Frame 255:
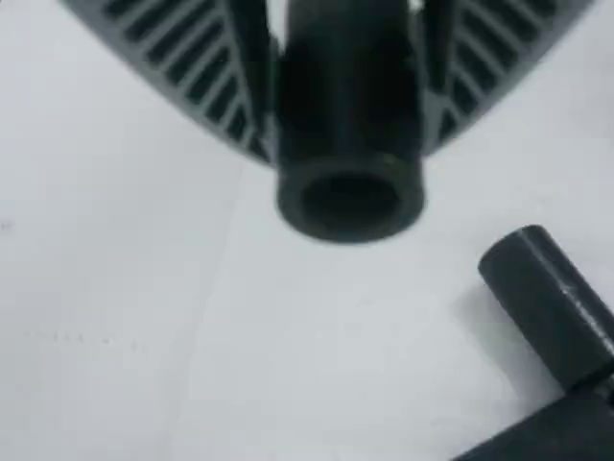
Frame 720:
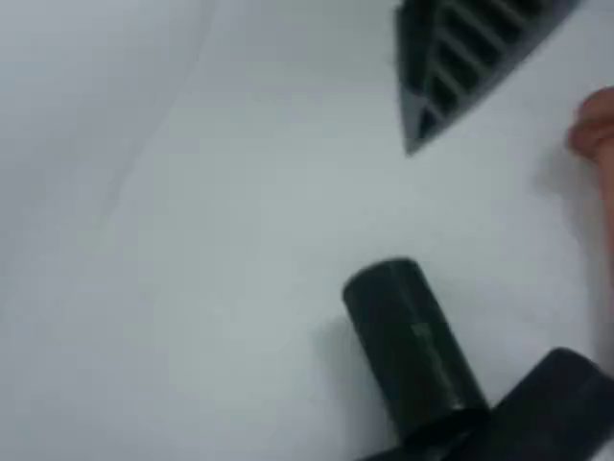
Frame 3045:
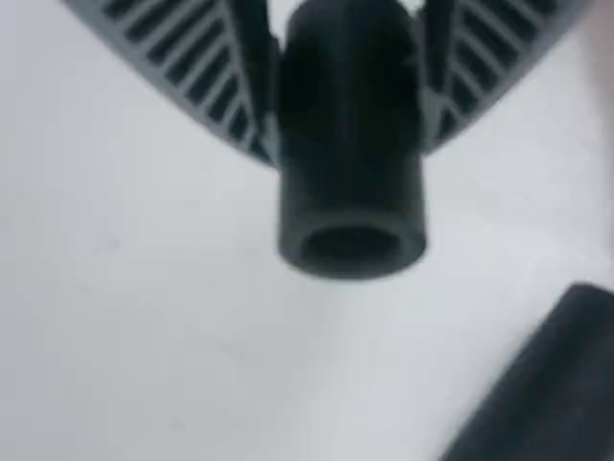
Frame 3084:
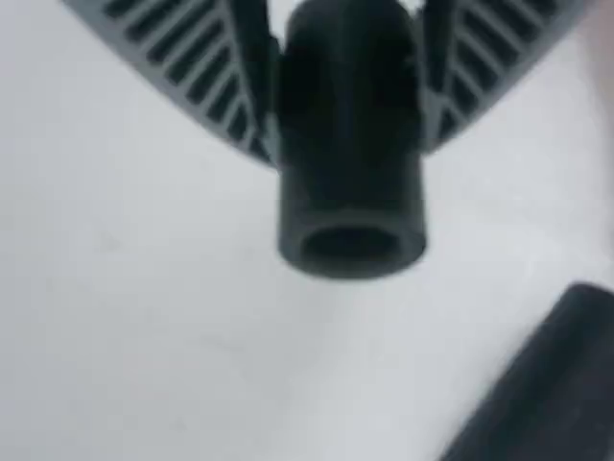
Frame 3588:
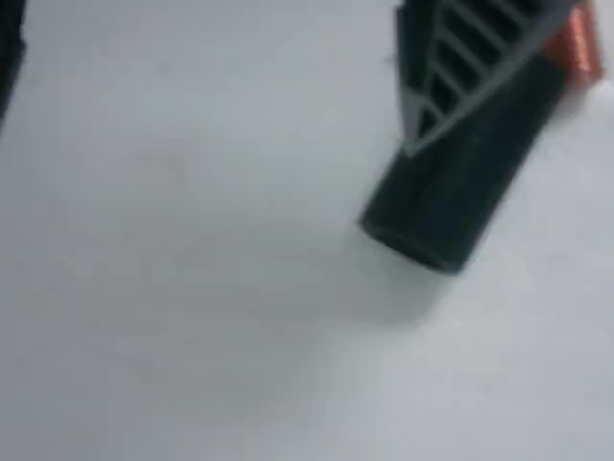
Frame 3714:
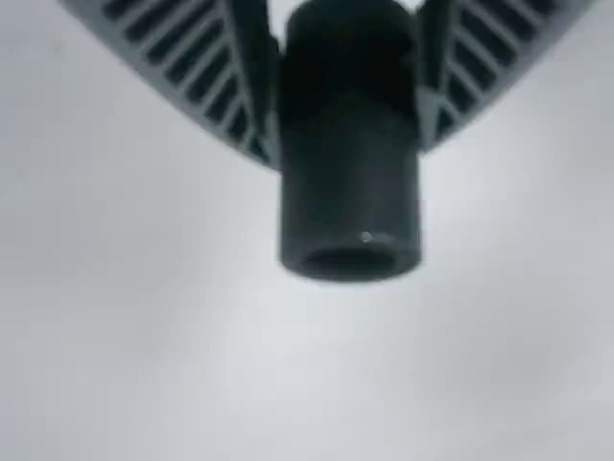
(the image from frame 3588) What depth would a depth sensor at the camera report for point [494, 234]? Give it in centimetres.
14.5
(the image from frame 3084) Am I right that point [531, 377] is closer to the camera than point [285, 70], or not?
No
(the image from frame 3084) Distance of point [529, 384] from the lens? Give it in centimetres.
16.4
